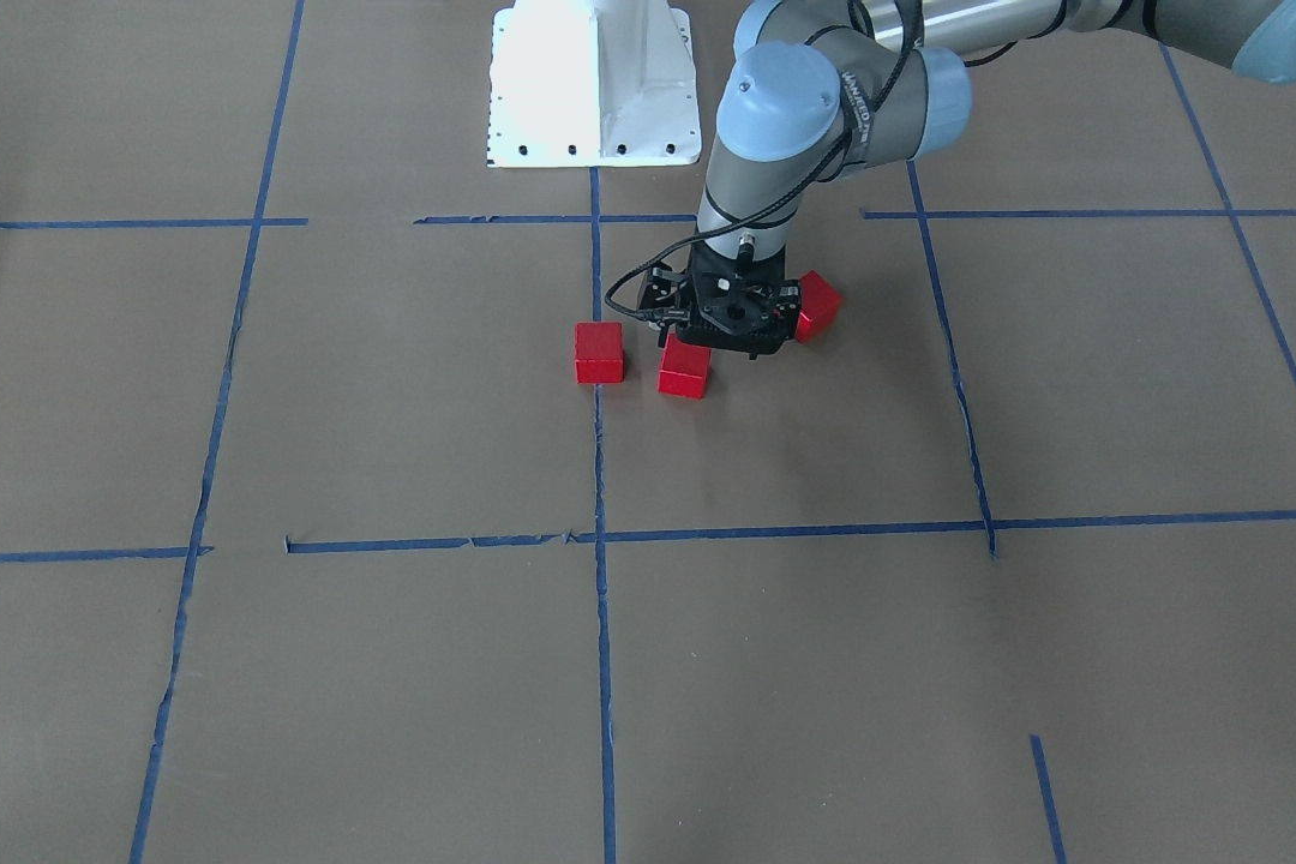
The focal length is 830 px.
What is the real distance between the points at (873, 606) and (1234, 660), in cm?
35.6
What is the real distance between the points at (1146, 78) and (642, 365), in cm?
82.7
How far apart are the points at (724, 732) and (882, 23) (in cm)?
63.0
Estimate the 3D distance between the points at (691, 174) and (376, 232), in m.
0.386
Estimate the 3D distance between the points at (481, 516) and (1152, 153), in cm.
96.6
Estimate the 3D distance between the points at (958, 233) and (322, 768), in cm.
90.5
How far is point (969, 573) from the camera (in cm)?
84.0
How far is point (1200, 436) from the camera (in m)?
0.916
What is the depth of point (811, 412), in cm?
90.2
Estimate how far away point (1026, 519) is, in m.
0.861
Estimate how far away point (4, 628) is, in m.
0.776
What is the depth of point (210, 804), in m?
0.723
